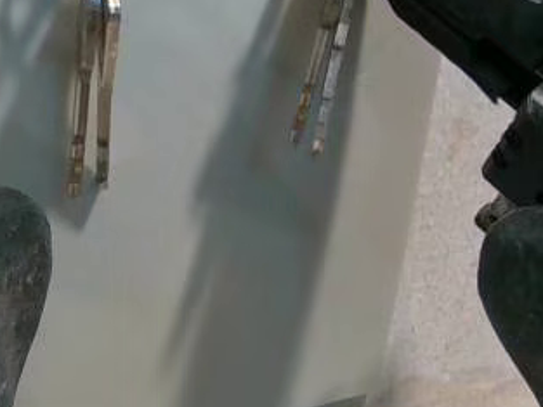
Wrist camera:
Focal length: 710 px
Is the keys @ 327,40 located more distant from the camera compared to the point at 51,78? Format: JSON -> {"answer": true}
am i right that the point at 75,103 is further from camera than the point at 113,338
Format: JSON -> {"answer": false}
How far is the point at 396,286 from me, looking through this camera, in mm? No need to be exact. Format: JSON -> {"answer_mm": 264}
